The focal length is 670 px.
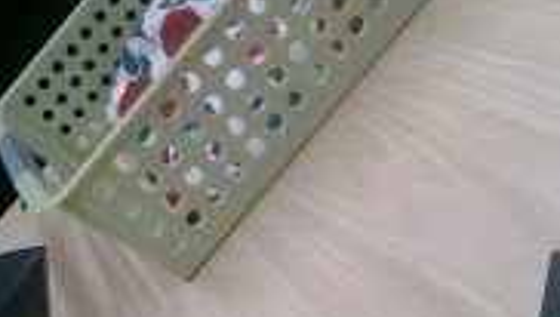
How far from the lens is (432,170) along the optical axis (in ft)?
0.898

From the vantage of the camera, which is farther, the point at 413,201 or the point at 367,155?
the point at 367,155

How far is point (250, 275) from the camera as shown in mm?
303

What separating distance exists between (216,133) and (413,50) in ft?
0.338

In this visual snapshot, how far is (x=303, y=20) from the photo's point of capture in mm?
316

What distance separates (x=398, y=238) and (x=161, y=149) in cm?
11.1

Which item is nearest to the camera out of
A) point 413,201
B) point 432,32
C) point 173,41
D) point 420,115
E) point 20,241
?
point 413,201

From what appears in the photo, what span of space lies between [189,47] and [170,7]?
14.6 centimetres

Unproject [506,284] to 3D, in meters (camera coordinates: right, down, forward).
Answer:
(0.073, 0.041, 0.219)

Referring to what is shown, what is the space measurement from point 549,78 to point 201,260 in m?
0.173

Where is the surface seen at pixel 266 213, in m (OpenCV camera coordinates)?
(-0.007, 0.027, 0.326)

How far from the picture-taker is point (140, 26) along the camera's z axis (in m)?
0.431

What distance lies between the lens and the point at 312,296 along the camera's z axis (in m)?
0.270

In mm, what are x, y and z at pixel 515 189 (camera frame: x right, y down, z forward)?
(82, 11, 242)

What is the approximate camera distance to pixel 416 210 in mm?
265

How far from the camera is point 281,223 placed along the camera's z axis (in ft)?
1.027

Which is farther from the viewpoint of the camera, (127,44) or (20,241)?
(20,241)

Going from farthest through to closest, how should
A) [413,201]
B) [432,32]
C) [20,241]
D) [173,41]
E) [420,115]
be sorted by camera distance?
[20,241], [173,41], [432,32], [420,115], [413,201]

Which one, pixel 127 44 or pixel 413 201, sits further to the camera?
pixel 127 44

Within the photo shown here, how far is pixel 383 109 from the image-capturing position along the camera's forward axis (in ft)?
1.048

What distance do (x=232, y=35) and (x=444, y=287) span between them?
0.505 feet

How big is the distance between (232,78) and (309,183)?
6.0 cm

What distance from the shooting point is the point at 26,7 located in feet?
3.437
